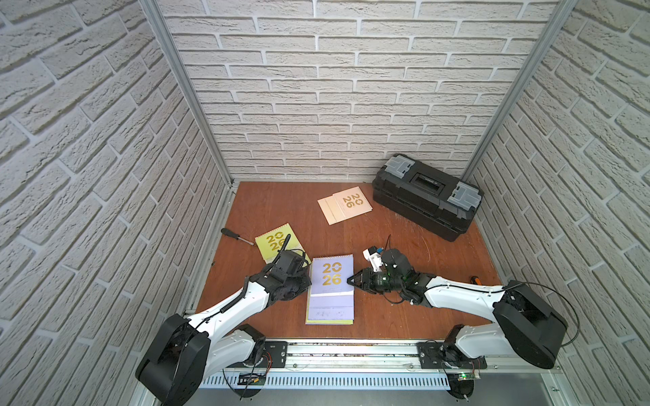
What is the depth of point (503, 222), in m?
0.98
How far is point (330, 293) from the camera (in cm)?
81.9
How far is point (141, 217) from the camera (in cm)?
69.7
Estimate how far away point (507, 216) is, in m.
0.95
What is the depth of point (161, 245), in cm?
78.5
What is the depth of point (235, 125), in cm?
104.0
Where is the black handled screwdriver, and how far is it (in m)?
(232, 234), 1.031 m
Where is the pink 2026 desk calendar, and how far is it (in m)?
(336, 207), 1.121 m
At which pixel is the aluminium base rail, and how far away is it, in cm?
(326, 364), 74.6 cm
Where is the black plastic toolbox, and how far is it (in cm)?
(447, 206), 92.2 cm
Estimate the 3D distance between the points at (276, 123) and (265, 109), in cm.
7.4
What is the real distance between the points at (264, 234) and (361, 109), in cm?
64.9
